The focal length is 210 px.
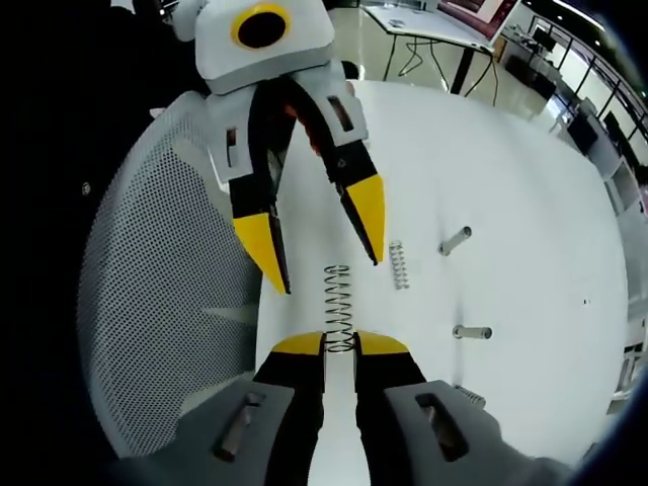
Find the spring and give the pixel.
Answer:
[338,299]

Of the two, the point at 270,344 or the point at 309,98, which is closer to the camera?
the point at 309,98

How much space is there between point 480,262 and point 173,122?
377mm

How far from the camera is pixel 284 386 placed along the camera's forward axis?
6.2cm

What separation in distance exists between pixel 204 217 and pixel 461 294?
297mm

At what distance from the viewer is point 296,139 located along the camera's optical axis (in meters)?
0.309

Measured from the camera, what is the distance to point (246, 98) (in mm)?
98

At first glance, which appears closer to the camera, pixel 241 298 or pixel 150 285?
pixel 150 285

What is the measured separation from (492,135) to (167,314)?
59.0 cm

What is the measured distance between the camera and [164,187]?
0.492 ft

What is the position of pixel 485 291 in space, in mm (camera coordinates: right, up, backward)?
(190, -63, -211)

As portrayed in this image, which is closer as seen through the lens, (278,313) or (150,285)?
(150,285)

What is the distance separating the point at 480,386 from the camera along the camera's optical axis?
16.7 centimetres

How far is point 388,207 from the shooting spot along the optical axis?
25.7cm

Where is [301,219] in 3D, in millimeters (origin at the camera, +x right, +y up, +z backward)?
(-37, 25, -257)

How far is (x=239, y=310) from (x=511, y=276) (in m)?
0.358

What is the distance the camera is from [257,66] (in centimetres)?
8.1

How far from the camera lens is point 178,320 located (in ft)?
0.532
